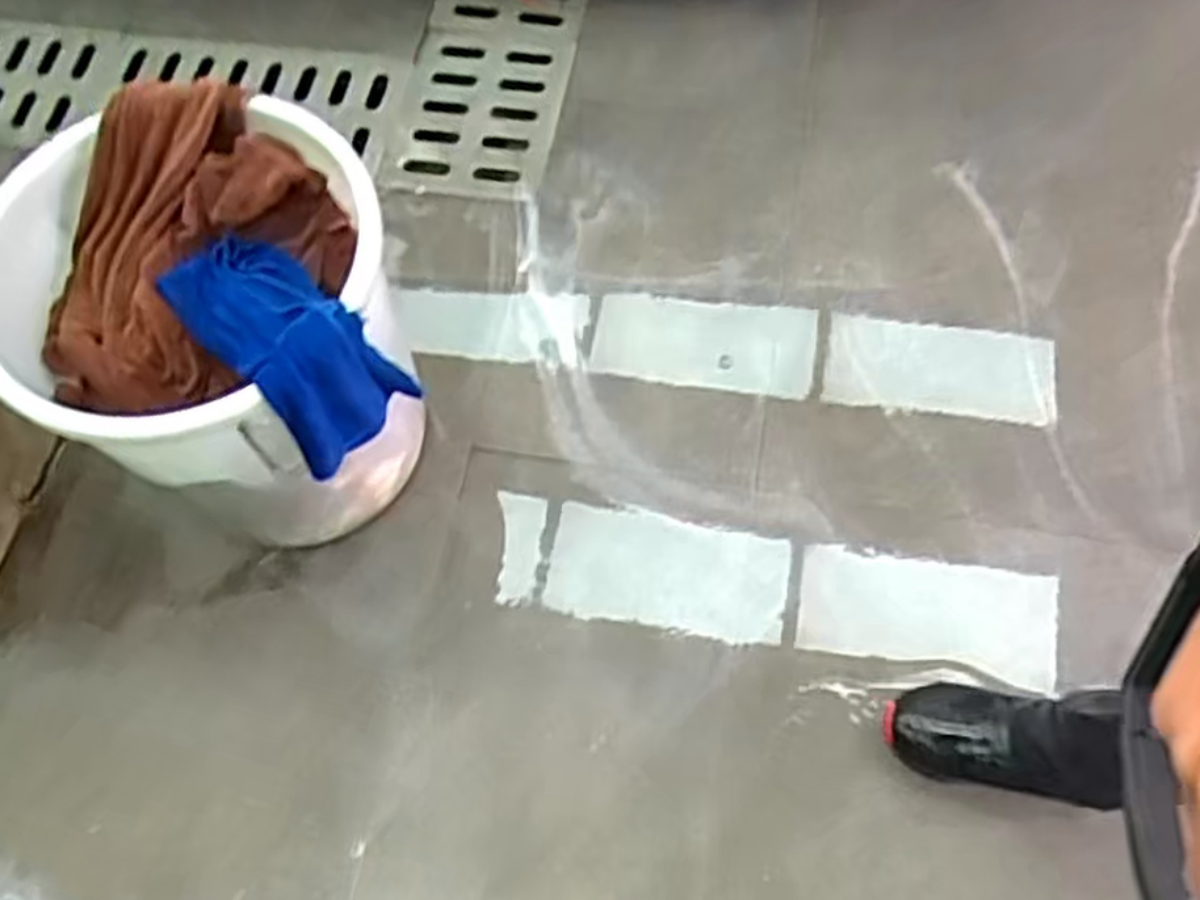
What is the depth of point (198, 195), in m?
0.97
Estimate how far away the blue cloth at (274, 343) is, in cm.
99.7
